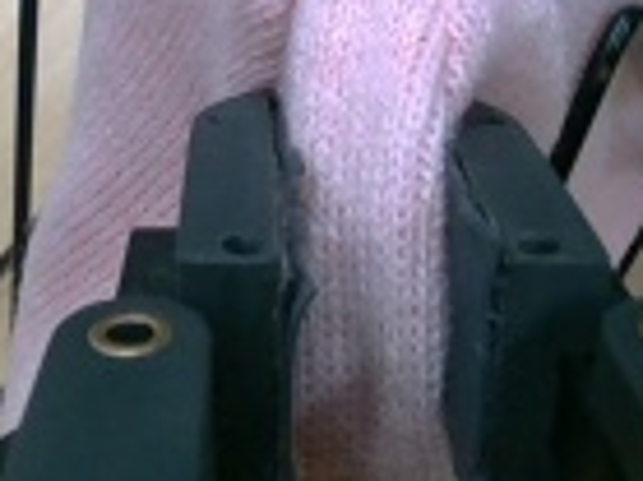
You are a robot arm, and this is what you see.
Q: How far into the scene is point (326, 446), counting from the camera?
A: 0.095 m.
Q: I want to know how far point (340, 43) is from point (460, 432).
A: 0.038 m.
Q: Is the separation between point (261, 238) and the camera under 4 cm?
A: No.
